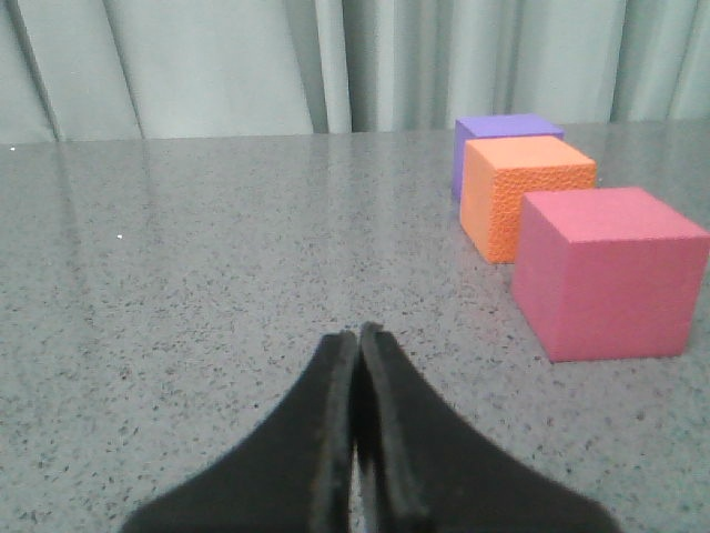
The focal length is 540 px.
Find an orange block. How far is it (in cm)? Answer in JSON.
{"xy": [506, 167], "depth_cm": 31.1}
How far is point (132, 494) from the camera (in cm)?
18.7
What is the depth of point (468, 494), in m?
0.062
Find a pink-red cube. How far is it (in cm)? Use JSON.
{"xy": [610, 267], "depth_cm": 22.6}
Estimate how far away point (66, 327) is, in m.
0.281
